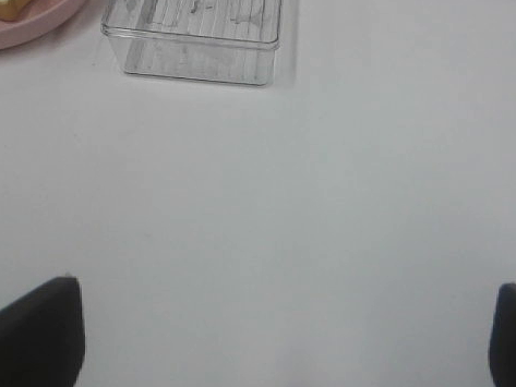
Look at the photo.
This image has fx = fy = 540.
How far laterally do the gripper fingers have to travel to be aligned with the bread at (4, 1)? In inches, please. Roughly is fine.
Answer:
About 9 inches to the left, I think.
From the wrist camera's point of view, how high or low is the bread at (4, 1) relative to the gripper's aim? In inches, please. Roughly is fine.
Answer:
That's 2 inches up, gripper frame.
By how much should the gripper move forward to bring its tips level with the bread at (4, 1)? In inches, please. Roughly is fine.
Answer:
Around 14 inches to go.
